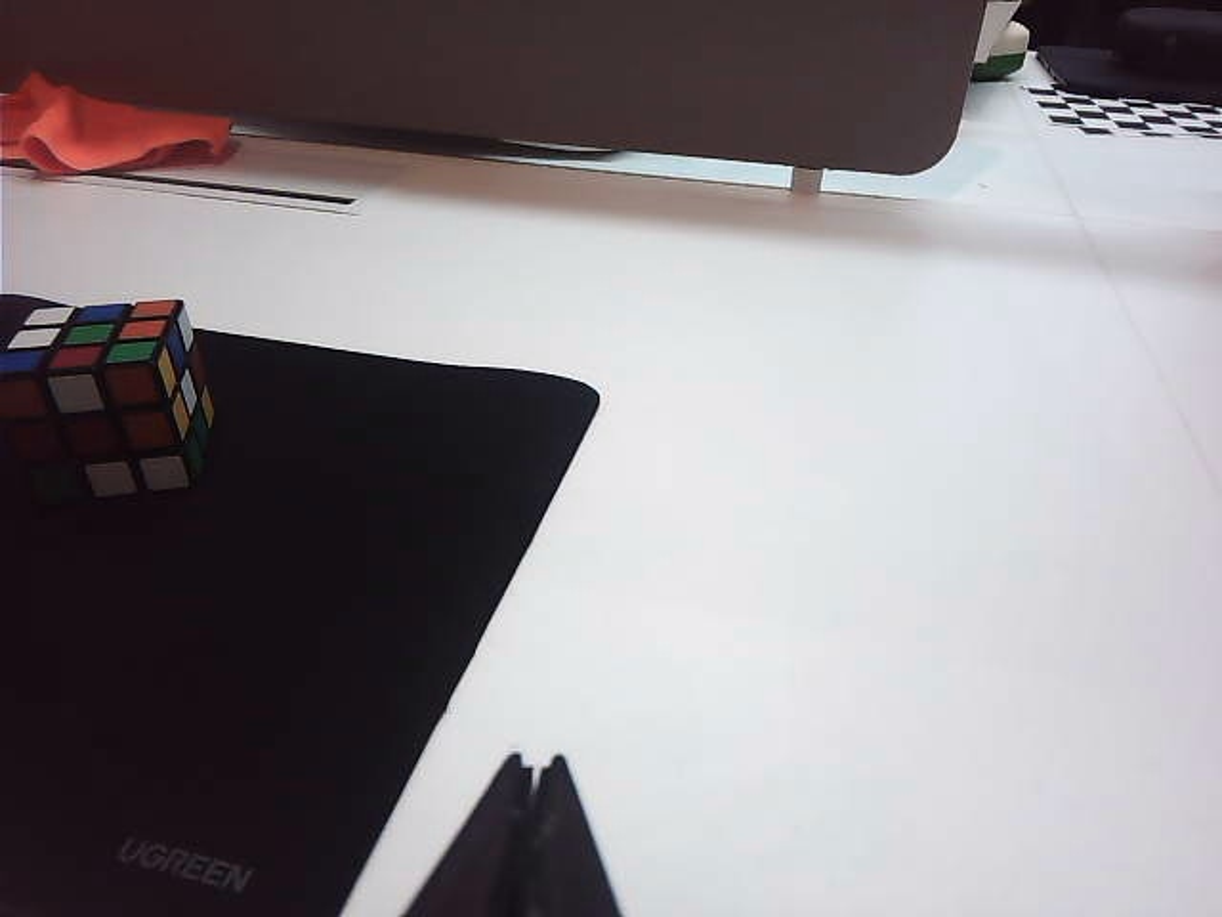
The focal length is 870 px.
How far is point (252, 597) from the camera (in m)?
0.30
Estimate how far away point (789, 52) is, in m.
0.62
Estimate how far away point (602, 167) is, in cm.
72.8
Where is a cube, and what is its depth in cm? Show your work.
Location: (107, 411)
Edge pixels: (94, 305), (116, 495)
Span in pixels = sqrt((116 - 94)**2 + (495 - 305)**2) = 191 px
Actual span ~ 7.6 cm
Distance from the camera = focal length * actual span / span in pixels = 870 * 7.6 / 191 = 34.6 cm
